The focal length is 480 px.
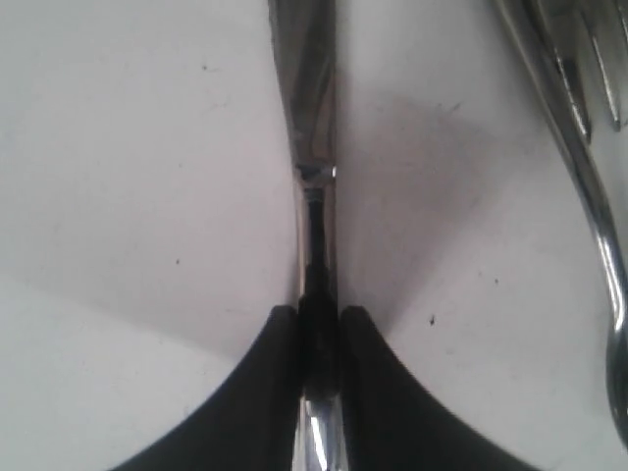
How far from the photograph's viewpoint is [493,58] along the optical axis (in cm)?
12.0

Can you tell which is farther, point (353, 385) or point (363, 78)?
point (363, 78)

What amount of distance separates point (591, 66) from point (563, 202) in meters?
0.034

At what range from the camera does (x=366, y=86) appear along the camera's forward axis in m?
0.121

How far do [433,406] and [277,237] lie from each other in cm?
5.9

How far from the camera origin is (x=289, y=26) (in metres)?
0.117

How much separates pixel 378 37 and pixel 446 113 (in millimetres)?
25

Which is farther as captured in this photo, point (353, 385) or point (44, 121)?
point (44, 121)

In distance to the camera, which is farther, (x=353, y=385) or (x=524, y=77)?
(x=524, y=77)

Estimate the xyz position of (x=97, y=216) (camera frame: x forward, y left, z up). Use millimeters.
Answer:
(122, 54, -1)

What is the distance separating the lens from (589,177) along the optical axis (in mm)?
122

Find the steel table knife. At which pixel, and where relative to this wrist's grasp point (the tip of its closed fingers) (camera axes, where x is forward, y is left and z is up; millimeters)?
[305,88], offset (-1, 3, 62)

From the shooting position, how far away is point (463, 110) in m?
0.121

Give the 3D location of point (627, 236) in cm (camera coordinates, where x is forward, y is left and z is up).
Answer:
(12.3, -8.0, -0.6)

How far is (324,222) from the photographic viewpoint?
0.120 metres

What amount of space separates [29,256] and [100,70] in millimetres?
50

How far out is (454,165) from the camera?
0.122m

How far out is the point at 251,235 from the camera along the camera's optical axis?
12.2cm
